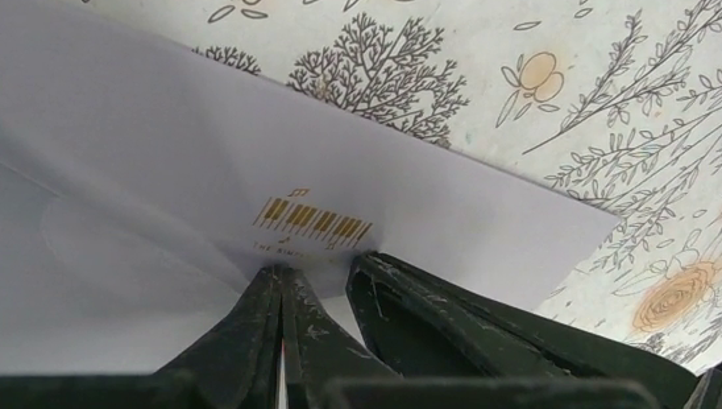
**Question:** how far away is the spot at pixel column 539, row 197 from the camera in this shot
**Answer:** Approximately 178 millimetres.

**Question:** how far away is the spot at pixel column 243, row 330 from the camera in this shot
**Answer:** Approximately 95 millimetres.

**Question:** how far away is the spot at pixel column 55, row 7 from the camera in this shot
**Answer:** Approximately 90 millimetres.

